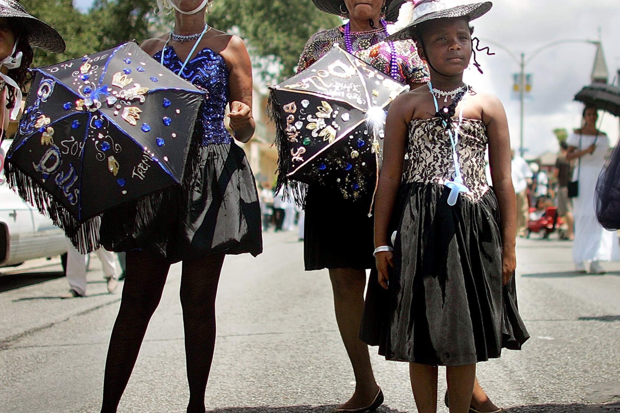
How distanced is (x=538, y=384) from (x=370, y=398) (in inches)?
40.6

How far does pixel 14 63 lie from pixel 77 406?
173 cm

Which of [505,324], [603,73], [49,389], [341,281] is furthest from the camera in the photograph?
[603,73]

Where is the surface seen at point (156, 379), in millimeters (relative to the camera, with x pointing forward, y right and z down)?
(4588, -866, 981)

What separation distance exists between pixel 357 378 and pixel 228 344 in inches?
81.5

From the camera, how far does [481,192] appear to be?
9.94 feet

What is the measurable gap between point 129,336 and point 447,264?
1.34 m

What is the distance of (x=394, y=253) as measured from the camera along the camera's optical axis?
300cm

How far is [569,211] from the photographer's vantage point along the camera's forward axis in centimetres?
1698

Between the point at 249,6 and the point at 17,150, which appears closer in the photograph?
the point at 17,150

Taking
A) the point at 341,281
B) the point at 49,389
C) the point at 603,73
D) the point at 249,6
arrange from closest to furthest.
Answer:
1. the point at 341,281
2. the point at 49,389
3. the point at 249,6
4. the point at 603,73

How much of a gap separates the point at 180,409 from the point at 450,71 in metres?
2.13

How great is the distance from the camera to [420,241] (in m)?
2.94

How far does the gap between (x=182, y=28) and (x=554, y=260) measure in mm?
10106

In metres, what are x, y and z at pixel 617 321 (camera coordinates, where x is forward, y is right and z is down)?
(6.11, 2.45, 0.92)

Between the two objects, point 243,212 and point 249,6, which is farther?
point 249,6

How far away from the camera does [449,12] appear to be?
9.79ft

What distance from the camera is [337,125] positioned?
3.29 meters

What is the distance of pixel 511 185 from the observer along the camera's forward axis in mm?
2993

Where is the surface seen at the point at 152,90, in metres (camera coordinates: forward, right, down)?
(3.05, -0.60, -0.45)

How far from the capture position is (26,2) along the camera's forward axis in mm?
24628

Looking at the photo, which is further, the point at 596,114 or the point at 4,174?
the point at 596,114

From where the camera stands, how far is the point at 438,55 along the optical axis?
3.06 m
